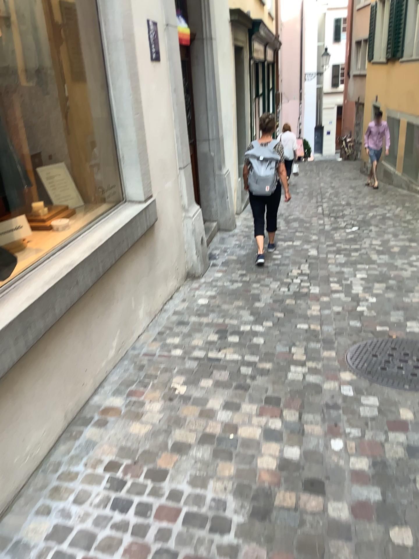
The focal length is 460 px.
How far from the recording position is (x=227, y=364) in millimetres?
2875

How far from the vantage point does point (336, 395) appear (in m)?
2.55

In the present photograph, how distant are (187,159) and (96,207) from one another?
69.9 inches

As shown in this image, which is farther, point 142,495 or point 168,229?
point 168,229

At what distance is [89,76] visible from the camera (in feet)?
10.5

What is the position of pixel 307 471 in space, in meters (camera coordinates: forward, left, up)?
(2.02, -0.43, -0.86)

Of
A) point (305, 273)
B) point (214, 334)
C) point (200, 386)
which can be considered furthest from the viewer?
point (305, 273)

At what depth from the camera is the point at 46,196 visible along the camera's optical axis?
10.8 ft

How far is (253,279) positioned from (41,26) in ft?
8.56

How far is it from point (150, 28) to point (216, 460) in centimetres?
305

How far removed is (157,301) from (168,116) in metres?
1.59

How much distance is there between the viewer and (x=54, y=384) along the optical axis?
224 centimetres

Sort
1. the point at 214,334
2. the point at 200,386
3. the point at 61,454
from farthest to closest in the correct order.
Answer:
the point at 214,334, the point at 200,386, the point at 61,454

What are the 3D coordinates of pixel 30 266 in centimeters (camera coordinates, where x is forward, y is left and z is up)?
(218, 84, 3)

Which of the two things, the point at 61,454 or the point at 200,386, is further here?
the point at 200,386

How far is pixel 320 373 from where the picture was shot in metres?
2.77

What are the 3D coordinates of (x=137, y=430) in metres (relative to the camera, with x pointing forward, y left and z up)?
(2.26, 0.35, -0.77)

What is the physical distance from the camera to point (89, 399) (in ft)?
8.20

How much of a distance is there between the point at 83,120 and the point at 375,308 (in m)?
2.64

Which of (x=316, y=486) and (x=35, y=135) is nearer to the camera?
(x=316, y=486)

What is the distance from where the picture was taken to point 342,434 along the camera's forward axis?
2238mm

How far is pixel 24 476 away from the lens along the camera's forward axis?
76.2 inches

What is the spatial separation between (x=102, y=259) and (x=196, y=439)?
1117 mm
